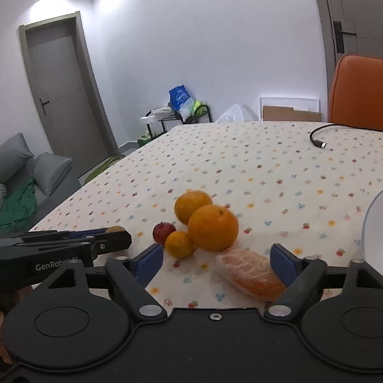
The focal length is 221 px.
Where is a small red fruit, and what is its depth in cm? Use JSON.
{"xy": [163, 231], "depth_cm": 20.1}
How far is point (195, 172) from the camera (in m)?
0.321
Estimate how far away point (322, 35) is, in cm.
106.9
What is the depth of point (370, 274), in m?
0.068
